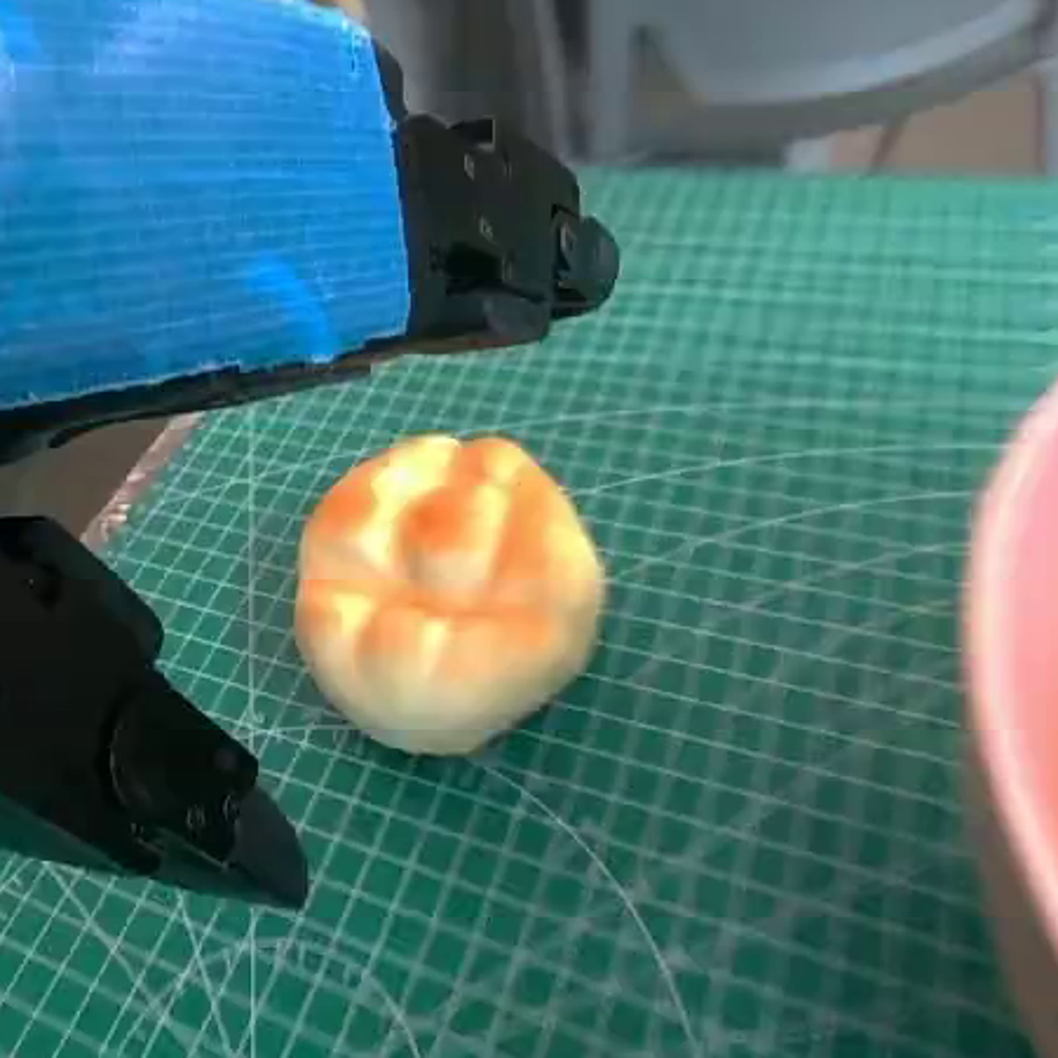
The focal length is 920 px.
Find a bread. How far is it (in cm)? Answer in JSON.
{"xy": [451, 580], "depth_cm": 20.1}
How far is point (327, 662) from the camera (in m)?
0.205
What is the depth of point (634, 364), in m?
0.295
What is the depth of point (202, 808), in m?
0.096
